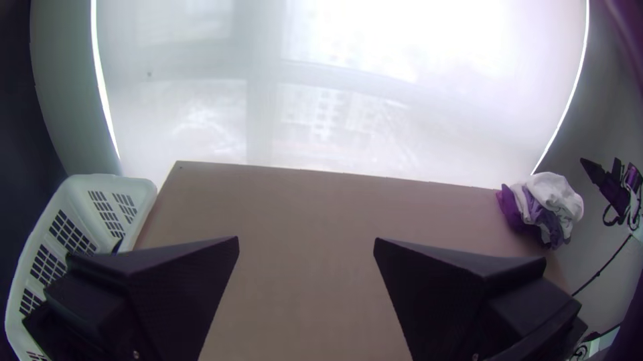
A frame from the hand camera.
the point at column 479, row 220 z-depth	0.49 m
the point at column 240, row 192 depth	0.46 m
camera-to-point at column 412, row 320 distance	0.07 m
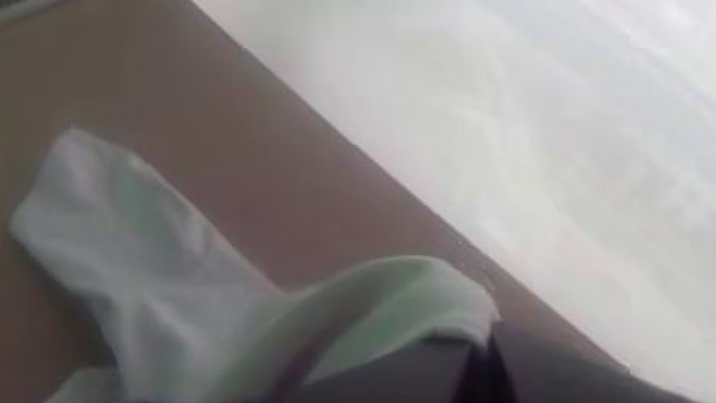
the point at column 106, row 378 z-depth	0.38 m
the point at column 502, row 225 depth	0.77 m
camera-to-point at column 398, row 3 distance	0.75 m
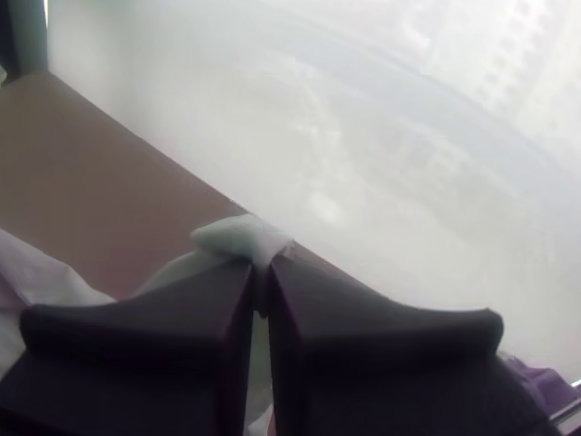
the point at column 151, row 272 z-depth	0.38 m
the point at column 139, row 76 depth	0.73 m
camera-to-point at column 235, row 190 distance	0.78 m
